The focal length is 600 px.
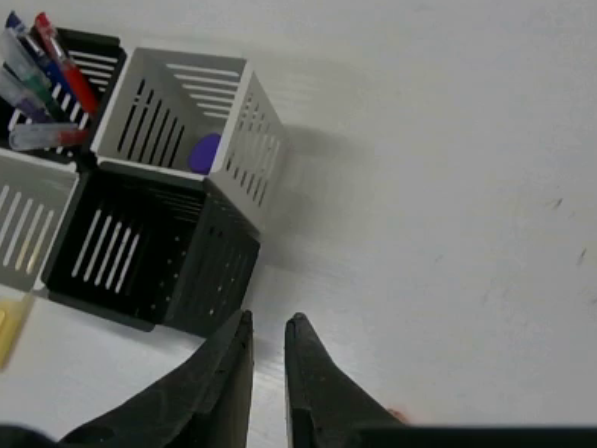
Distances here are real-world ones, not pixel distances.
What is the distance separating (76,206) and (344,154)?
18.8 centimetres

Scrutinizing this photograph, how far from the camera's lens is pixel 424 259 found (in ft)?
1.30

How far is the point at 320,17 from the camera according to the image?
47.0 centimetres

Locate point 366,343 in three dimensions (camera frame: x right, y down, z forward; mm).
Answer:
(44, 78, 387)

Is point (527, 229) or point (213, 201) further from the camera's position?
point (527, 229)

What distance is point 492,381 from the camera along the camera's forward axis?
14.30 inches

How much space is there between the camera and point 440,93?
429 mm

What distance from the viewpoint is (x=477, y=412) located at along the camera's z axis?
0.36 m

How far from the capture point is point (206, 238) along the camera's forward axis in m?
0.33

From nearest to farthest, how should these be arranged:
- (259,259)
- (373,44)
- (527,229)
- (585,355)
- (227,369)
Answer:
1. (227,369)
2. (585,355)
3. (527,229)
4. (259,259)
5. (373,44)

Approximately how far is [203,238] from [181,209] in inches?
2.80

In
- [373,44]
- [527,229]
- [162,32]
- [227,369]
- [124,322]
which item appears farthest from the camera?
[162,32]

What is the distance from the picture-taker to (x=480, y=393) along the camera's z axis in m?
0.36

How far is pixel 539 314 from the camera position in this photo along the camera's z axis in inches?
14.54

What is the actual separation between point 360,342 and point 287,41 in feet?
0.78

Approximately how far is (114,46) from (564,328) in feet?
1.07

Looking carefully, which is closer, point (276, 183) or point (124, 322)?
point (124, 322)

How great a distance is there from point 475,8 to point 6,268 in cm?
38.3

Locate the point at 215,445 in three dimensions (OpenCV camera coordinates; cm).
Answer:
(-1.3, 3.4, 9.0)

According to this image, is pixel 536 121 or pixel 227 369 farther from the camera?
pixel 536 121

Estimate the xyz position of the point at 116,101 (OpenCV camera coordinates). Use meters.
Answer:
(-0.109, -0.073, 0.358)

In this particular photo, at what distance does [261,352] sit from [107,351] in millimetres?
115

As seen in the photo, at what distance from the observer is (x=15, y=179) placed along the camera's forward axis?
395mm
